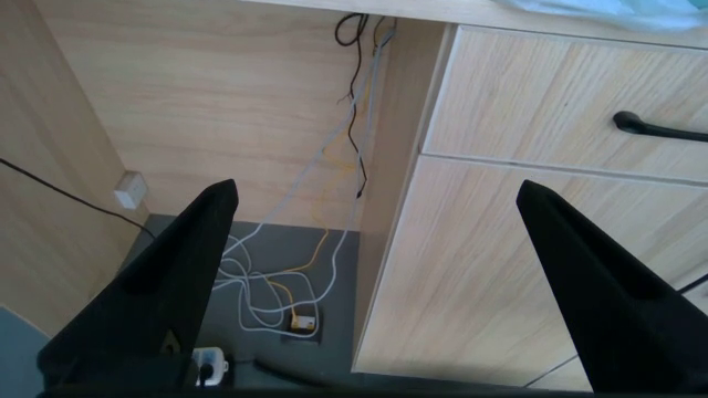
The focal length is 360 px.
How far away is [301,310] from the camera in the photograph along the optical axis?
3.577ft

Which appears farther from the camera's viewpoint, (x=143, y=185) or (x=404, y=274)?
(x=143, y=185)

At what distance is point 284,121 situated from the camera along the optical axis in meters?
0.916

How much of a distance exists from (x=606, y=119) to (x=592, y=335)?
12.35 inches

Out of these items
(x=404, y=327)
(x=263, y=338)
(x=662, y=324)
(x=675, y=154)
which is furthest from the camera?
(x=263, y=338)

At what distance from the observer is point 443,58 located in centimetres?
31.8

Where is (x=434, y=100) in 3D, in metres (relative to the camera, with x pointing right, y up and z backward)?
(0.074, 0.102, -0.342)

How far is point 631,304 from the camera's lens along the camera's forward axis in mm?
80

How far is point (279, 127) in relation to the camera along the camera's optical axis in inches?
36.72

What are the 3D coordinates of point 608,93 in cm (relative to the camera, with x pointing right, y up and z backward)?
(21.7, 10.0, -31.2)

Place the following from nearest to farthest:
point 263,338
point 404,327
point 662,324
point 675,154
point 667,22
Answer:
1. point 662,324
2. point 667,22
3. point 675,154
4. point 404,327
5. point 263,338

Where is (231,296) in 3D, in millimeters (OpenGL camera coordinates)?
(-373, -264, -1103)

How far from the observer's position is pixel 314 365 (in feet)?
3.302

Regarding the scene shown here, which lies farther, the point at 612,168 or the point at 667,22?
the point at 612,168

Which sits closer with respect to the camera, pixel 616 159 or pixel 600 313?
pixel 600 313

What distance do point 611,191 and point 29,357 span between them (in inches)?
53.43

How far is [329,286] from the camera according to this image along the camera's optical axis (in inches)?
44.71

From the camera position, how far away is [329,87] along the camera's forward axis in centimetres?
83.9

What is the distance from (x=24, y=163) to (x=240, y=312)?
62.3cm

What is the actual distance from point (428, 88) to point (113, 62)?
31.39 inches

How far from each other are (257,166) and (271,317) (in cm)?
44.3

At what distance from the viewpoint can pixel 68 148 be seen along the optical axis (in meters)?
0.849

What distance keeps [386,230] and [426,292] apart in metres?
0.139
